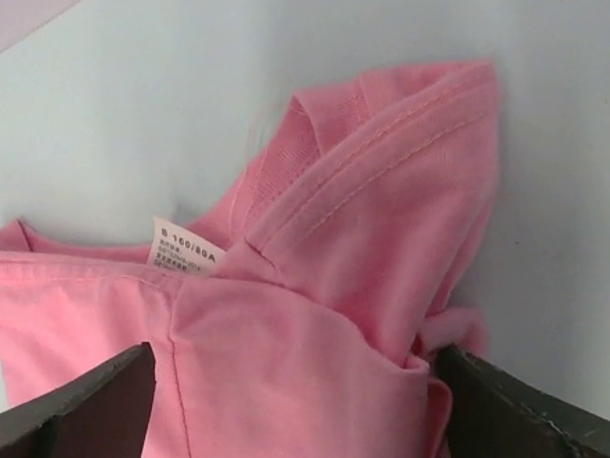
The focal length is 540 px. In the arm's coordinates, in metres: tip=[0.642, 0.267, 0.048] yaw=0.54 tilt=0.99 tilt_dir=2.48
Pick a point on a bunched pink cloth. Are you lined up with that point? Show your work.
Bunched pink cloth: pixel (309, 431)
Going straight down, the gripper lands at: (295, 356)
Gap right in the picture ≈ 0.006 m
Gap up in the picture ≈ -0.020 m
Picture right, in the arm's axes = (cos(yaw), sin(yaw)) = (cos(0.54), sin(0.54)) = (0.858, 0.514)
Picture up, in the arm's axes = (-sin(yaw), cos(yaw)) = (-0.514, 0.858)
Move = gap right × picture right + gap up × picture up = 0.006 × (0.858, 0.514) + (-0.020) × (-0.514, 0.858) = (0.015, -0.014) m
Target = tip + move = (0.642, 0.267) + (0.015, -0.014) = (0.657, 0.253) m
Length of the move = √(0.015² + (-0.014)²) = 0.021 m
Lined up (within 0.02 m)? 0.021 ≥ 0.02, so no
